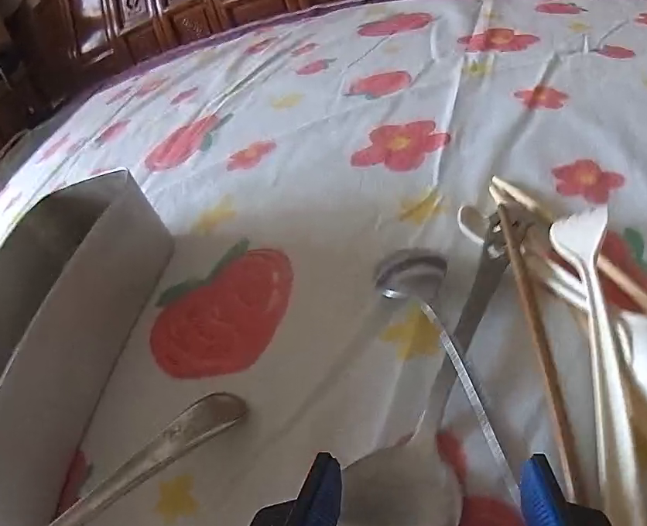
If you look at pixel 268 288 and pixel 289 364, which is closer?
pixel 289 364

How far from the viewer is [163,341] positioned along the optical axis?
222 millimetres

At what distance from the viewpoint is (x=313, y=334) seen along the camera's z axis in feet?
0.62

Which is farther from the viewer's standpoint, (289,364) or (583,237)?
(289,364)

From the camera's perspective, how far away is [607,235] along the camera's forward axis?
175 mm

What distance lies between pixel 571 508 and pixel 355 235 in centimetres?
16.4

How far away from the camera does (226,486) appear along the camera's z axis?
156 mm

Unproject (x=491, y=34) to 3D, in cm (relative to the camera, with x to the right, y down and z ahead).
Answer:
(13.4, -20.9, 37.2)

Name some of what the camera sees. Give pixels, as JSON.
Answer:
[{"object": "large metal spoon", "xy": [399, 517]}]

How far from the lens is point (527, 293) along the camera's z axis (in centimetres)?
16.6

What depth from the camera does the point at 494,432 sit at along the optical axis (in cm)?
13.5

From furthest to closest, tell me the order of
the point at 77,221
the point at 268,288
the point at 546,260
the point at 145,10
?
the point at 145,10, the point at 77,221, the point at 268,288, the point at 546,260

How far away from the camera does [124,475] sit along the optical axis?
175 millimetres

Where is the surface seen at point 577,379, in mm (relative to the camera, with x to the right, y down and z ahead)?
(83, 37, 137)

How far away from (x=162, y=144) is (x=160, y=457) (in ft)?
1.02

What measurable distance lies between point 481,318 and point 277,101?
285mm

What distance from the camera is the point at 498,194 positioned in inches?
8.31

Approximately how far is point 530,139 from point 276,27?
18.65 inches
